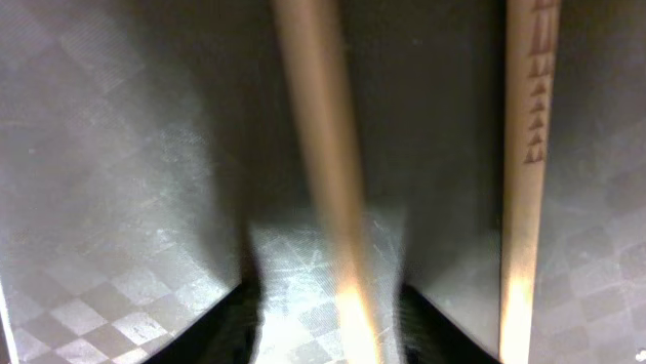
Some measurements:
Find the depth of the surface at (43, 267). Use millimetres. 90 millimetres
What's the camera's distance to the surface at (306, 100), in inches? 2.8 inches
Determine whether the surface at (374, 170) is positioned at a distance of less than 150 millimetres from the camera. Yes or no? yes
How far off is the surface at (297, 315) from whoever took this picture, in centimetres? 9.8 centimetres
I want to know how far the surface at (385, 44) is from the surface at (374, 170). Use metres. 0.027 metres
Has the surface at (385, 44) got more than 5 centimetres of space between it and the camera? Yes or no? yes
